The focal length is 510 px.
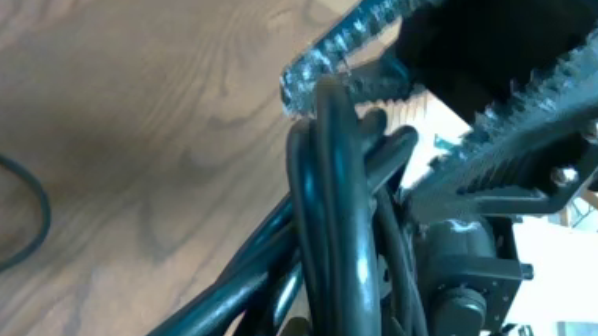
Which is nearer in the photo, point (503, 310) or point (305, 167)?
point (305, 167)

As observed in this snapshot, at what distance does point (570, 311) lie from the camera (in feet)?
1.095

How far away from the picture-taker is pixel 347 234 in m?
0.071

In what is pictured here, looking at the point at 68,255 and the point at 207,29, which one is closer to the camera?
the point at 68,255

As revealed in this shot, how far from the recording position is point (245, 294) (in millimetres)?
83

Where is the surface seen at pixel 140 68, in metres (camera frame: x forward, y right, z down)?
(0.539, -0.161, -0.102)

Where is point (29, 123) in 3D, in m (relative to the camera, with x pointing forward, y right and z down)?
(0.435, -0.219, -0.037)

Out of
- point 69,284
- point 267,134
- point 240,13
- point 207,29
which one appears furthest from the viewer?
point 240,13

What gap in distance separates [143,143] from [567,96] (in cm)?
40.6

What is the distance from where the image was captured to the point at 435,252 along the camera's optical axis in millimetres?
331

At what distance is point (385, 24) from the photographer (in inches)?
6.27

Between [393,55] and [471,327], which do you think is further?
[471,327]

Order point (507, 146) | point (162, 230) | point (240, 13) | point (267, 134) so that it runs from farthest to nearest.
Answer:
point (240, 13) → point (267, 134) → point (162, 230) → point (507, 146)

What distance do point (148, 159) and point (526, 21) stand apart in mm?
374

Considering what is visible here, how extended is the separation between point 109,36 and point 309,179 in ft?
1.750

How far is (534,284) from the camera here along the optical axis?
0.322 meters

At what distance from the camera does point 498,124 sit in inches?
5.25

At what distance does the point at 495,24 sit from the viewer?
0.169 metres

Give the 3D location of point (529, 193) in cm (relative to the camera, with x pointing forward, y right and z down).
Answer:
(16.2, 7.6, 0.9)

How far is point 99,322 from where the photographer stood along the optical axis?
357 mm

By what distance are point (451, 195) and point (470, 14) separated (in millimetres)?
74

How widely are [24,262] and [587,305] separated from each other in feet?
1.258

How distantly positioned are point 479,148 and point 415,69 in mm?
69
